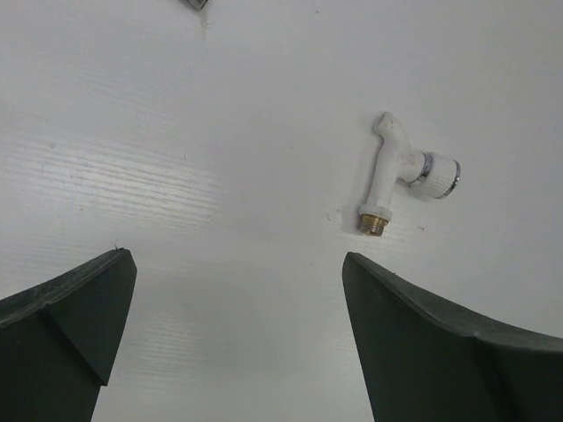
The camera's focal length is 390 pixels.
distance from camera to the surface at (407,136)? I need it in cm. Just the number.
35.0
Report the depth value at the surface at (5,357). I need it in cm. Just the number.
6.9
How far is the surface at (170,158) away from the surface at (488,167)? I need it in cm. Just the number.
31.5
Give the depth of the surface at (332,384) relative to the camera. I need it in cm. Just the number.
33.4
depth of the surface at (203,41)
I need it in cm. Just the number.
30.3
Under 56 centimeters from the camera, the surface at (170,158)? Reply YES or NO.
YES
